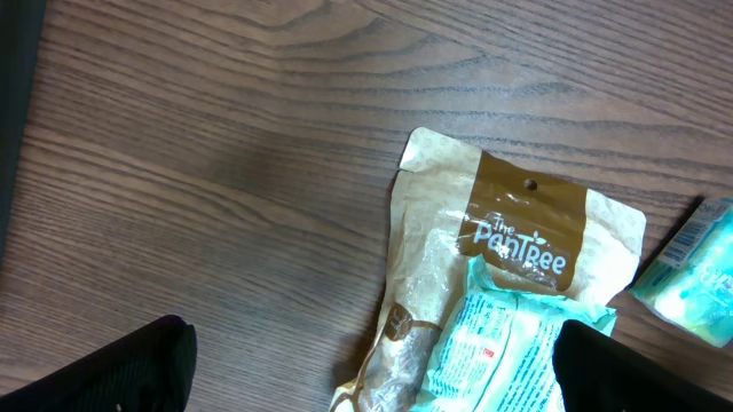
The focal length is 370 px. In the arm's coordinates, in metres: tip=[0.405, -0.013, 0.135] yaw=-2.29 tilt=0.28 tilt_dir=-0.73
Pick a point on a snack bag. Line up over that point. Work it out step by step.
Snack bag: pixel (556, 236)
Going straight down, the gripper lands at: (366, 222)
Error right in the picture ≈ 0.107 m
Error up in the picture ≈ -0.002 m
Picture right, in the arm's axes = (cos(yaw), sin(yaw)) = (cos(-2.29), sin(-2.29)) = (-0.659, -0.752)
Picture up, in the arm's axes = (-sin(yaw), cos(yaw)) = (0.752, -0.659)
Move = error right × picture right + error up × picture up = 0.107 × (-0.659, -0.752) + (-0.002) × (0.752, -0.659) = (-0.072, -0.079) m
New position = tip + move = (0.405, -0.013) + (-0.072, -0.079) = (0.333, -0.092) m
Length of the move = √((-0.072)² + (-0.079)²) = 0.107 m
Lined up to begin with (within 0.02 m)? 0.107 ≥ 0.02, so no
